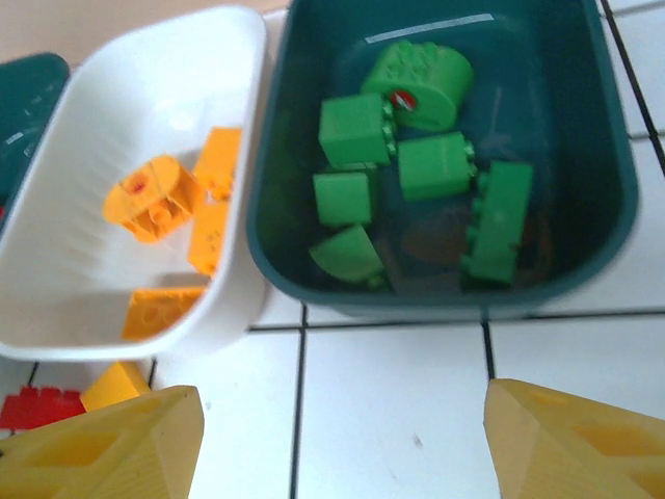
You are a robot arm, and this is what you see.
From the lens, point (30, 371) is about 28 centimetres away.
The z-distance from the camera to point (138, 152) is 34 centimetres.
Along the camera's viewing axis, point (197, 97) is 34 centimetres out.
